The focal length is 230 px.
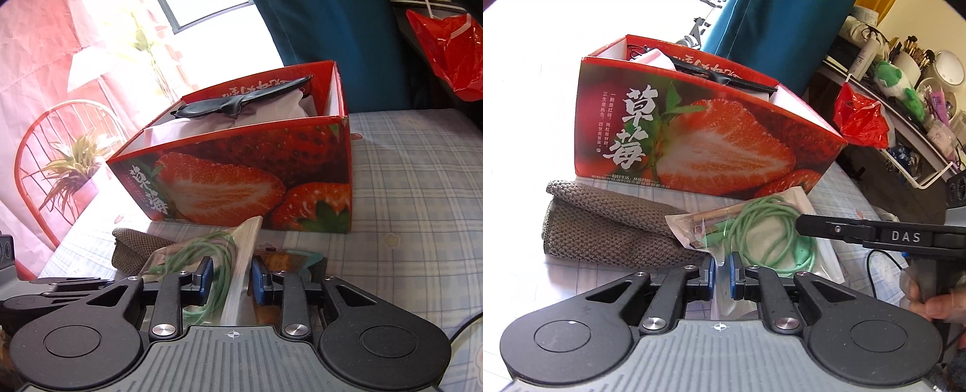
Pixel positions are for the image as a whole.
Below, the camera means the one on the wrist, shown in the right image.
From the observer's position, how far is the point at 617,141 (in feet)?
0.623

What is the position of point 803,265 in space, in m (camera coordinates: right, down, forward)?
(0.070, 0.052, 0.177)

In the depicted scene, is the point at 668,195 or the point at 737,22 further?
the point at 737,22

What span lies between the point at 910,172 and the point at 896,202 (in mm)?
328

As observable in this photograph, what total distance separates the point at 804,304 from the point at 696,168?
185 mm

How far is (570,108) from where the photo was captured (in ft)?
0.946

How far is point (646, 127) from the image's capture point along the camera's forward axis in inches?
7.39

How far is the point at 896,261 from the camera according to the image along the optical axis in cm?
34.8

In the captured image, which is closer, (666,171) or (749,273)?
(749,273)

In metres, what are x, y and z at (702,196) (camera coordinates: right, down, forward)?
(-0.021, -0.008, 0.264)

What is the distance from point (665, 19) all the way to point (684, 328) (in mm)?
2141

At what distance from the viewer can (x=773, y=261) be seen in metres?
0.179

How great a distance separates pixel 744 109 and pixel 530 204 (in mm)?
224

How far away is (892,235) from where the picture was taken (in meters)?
0.118

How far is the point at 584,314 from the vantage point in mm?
56

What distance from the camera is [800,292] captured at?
0.269ft

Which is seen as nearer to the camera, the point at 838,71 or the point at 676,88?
the point at 676,88
